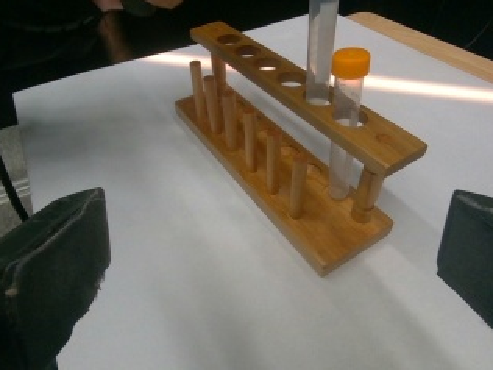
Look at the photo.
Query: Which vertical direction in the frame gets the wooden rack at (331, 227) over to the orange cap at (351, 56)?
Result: Up.
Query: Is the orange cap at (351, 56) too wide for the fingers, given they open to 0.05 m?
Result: No.
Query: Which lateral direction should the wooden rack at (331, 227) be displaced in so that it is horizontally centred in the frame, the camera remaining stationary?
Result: Left.
